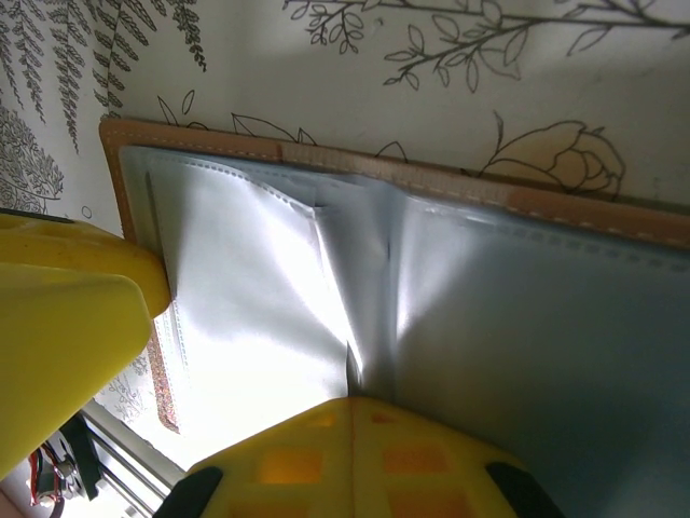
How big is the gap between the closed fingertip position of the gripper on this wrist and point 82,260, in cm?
7.5

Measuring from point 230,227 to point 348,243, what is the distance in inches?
1.29

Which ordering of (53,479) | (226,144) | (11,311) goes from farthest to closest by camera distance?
1. (53,479)
2. (226,144)
3. (11,311)

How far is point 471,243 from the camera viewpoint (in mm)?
61

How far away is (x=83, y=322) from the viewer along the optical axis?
0.244ft

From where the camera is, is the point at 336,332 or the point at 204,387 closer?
the point at 336,332

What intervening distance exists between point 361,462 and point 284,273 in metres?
0.037

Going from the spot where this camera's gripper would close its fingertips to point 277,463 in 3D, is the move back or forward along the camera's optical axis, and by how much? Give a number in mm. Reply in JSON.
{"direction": "back", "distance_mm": 22}

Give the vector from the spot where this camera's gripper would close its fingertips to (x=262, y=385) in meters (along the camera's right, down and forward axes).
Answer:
(-0.023, -0.004, 0.013)

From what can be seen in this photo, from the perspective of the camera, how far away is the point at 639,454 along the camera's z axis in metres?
0.057

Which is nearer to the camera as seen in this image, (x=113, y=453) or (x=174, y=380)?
(x=174, y=380)

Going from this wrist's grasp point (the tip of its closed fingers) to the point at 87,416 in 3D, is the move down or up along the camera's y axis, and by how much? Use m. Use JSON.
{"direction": "down", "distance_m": 0.053}

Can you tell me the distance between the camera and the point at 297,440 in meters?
0.072

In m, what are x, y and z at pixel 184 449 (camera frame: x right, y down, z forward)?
(-0.066, 0.077, 0.170)

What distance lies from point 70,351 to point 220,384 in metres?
0.054

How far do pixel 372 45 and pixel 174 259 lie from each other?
0.074 metres

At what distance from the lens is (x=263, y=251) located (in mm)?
86

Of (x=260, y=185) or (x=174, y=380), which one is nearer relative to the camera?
(x=260, y=185)

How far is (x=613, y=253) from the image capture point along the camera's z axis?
0.053 metres

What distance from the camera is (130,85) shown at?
10.1 cm

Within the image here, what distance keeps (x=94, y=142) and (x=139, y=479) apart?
0.621 ft

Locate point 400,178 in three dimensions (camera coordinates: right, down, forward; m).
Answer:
(0.008, -0.013, 0.068)

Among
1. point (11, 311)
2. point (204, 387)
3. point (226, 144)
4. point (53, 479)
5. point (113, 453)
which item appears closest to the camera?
point (11, 311)

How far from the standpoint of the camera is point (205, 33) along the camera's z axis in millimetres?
82

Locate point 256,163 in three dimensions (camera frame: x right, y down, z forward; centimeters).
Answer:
(-1.8, -1.9, 8.2)

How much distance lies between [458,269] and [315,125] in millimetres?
37

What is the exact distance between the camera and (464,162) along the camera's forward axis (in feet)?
0.210
